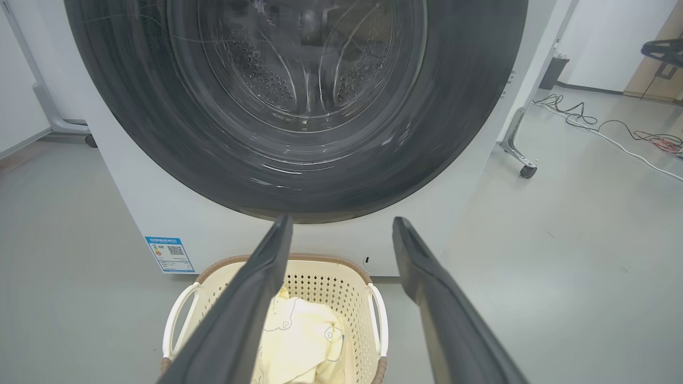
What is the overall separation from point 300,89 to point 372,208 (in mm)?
208

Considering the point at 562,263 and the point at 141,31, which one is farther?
the point at 562,263

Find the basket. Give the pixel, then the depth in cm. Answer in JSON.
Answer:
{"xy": [320, 288], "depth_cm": 48.6}

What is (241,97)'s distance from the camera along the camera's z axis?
1.226 ft

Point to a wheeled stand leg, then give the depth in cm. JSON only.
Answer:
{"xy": [520, 160], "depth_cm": 106.6}

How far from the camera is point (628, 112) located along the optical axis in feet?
6.845

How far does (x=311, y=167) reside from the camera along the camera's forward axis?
39.0 centimetres

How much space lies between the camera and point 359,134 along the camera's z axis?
15.56 inches

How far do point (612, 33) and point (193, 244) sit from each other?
395.7 cm

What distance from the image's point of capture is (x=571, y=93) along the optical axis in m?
2.443

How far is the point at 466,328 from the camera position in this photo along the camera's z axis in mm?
59

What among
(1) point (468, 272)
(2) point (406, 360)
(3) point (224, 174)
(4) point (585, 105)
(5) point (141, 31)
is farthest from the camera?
(4) point (585, 105)

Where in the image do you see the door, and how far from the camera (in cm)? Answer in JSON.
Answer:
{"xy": [298, 106], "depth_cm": 39.4}

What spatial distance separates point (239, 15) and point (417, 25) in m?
0.215

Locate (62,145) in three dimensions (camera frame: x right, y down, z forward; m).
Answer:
(-1.127, -0.165, 1.007)

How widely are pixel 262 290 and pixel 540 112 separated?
2.289 metres

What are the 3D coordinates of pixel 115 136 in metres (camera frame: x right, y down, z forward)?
(-0.314, -0.069, 0.356)

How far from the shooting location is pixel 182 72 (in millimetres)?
322

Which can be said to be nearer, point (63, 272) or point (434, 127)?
point (434, 127)

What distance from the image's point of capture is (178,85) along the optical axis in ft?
1.062
